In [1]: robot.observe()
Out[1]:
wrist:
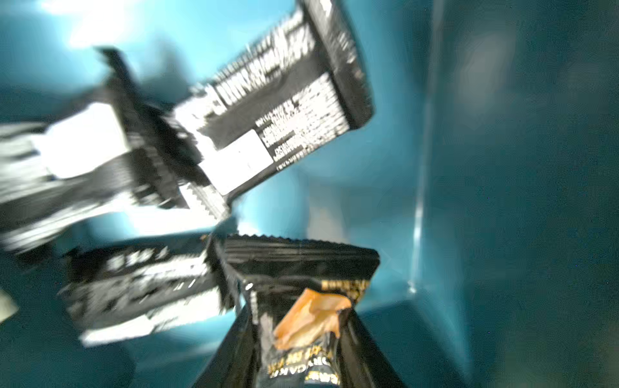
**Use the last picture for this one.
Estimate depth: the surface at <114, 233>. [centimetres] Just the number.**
10.9

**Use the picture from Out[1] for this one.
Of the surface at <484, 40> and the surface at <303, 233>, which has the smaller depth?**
surface at <484, 40>

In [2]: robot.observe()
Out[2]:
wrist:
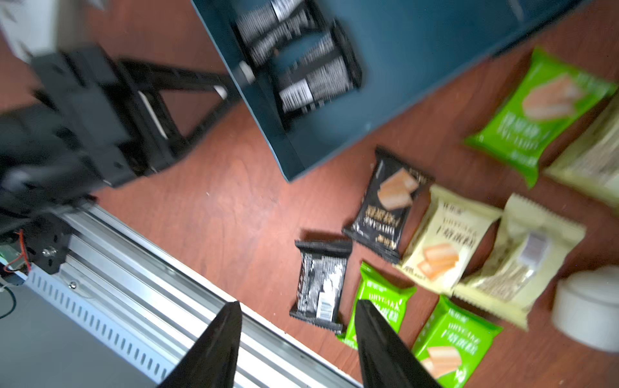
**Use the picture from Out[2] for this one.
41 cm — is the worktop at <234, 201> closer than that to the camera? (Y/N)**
Y

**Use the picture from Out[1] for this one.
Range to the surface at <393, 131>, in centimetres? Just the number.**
11.4

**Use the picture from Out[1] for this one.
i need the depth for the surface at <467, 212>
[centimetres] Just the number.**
10.6

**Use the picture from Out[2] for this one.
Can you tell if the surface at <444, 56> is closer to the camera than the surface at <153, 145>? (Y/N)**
N

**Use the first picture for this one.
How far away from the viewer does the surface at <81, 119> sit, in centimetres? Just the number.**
6.9

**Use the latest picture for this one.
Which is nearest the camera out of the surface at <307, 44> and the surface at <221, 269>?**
surface at <307, 44>

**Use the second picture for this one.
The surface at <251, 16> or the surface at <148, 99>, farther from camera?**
surface at <251, 16>

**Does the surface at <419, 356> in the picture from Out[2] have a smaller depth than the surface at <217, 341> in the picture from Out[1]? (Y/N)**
N

